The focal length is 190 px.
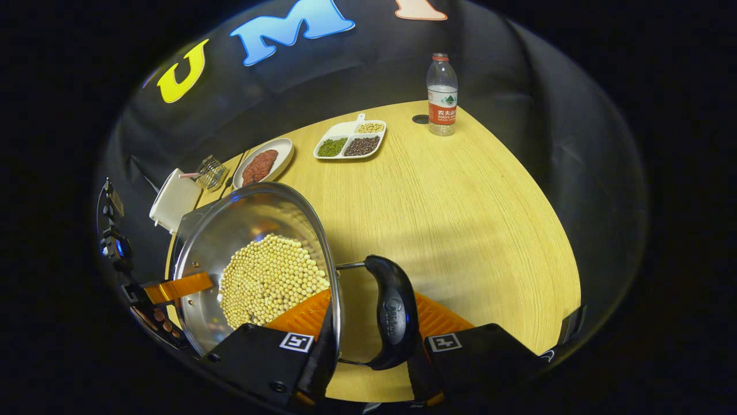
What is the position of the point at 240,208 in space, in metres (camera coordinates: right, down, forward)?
(-0.169, -0.005, 0.200)

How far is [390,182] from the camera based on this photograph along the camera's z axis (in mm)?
322

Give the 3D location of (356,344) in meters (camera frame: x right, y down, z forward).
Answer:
(-0.018, 0.195, 0.181)

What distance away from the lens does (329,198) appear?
334 mm

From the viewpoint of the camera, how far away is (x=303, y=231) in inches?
7.76

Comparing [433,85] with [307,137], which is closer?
[433,85]

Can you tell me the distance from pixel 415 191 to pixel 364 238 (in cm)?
12.2

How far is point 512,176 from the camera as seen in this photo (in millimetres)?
269

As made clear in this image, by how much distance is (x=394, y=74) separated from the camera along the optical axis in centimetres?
42.1

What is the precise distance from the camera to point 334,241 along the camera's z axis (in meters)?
0.279

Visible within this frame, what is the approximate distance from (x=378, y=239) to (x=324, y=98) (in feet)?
1.757

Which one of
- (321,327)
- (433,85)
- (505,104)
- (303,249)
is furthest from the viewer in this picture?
(505,104)

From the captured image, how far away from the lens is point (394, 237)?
261 mm

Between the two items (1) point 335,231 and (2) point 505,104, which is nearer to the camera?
(1) point 335,231

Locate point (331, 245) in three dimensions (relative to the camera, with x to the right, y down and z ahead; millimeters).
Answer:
(-60, 58, 277)

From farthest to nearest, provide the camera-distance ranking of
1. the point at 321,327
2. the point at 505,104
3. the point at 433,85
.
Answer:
the point at 505,104 → the point at 433,85 → the point at 321,327

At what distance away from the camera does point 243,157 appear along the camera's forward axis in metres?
0.557

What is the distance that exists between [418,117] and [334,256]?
446 mm

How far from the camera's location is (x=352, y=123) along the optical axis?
1.473 ft

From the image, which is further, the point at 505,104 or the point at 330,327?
the point at 505,104

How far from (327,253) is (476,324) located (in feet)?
0.687

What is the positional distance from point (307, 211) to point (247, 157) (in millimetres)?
512

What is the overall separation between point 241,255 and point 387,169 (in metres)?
0.303
